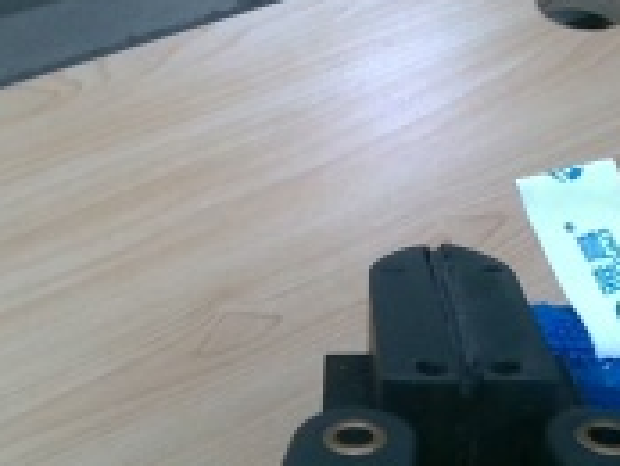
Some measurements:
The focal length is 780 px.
Q1. How far back from the lens is the point at (26, 446)? Give it in inches. Round it.
A1. Approximately 10 inches.

Q2. How far is the point at (26, 446) located from the white label seen at (596, 259)? Give it in inches. Round it.
A2. Approximately 8 inches.

Q3. what depth is the point at (137, 55) at
Give it in inches. Round it.
A3. Approximately 15 inches.

Q4. is the point at (195, 130) nearer to camera compared to the white label seen at (596, 259)
A4. Nope.

Q5. Tell me the distance between the camera and the point at (1, 374). Give it in inches. Round it.
A5. Approximately 10 inches.

Q6. What's nearer the camera in this picture, the point at (102, 249) or the point at (198, 73)?
A6. The point at (102, 249).

Q7. What's the depth to the point at (23, 163)? Give it in inches. Round it.
A7. Approximately 13 inches.

